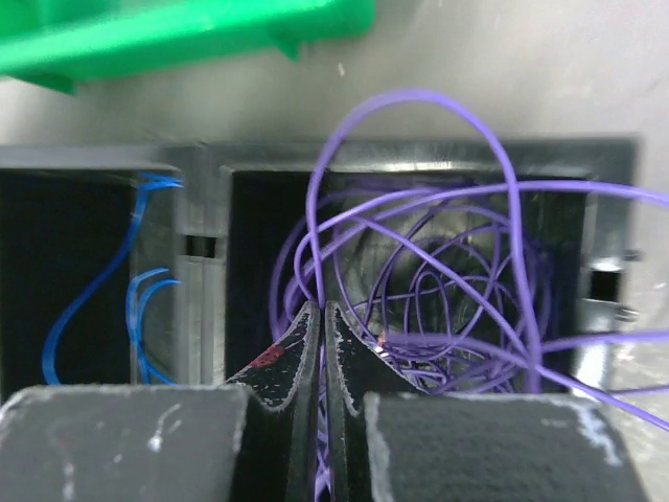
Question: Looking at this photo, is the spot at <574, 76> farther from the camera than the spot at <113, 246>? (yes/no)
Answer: no

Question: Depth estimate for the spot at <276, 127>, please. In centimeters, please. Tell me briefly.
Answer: About 21.0 cm.

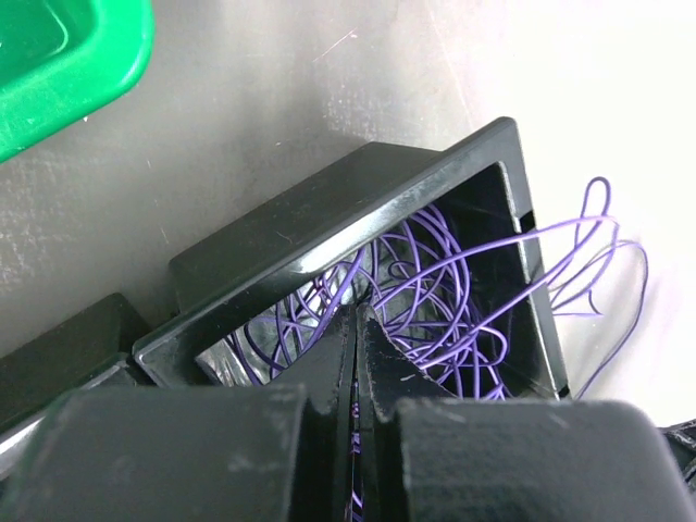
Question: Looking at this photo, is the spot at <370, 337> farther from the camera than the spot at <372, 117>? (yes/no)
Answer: no

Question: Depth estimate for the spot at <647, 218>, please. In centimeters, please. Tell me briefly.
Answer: About 30.8 cm.

